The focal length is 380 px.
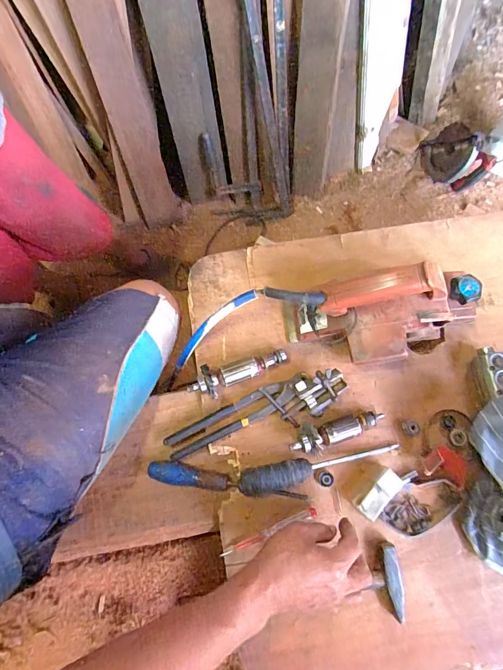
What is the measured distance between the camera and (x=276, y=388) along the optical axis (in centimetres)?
54.6

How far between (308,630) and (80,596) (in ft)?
1.165

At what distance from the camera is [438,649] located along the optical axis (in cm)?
49.8

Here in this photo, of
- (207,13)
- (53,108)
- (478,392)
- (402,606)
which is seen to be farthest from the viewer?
(53,108)

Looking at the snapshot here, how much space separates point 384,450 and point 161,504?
1.067 feet

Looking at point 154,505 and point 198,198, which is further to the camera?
point 198,198

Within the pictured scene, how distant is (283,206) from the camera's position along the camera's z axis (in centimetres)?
144.8

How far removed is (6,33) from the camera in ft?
3.482

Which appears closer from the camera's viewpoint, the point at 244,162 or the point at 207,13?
the point at 207,13

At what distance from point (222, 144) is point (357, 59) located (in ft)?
1.639

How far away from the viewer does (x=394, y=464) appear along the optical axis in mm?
537

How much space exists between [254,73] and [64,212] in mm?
769

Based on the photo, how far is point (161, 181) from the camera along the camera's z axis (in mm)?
1418

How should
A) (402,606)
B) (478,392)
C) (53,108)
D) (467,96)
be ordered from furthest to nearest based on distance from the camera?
(467,96), (53,108), (478,392), (402,606)

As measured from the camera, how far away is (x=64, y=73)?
46.98 inches

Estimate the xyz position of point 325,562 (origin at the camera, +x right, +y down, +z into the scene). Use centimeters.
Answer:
(8.0, 24.6, 40.9)

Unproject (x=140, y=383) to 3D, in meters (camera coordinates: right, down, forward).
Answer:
(-0.150, 0.066, 0.509)

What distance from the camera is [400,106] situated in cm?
148.4

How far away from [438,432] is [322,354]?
0.662 ft

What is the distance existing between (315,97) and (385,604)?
1.323 metres

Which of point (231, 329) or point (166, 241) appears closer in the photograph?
point (231, 329)

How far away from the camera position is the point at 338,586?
40.7cm

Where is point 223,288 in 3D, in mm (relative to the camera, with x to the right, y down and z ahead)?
(-44, -73, 594)
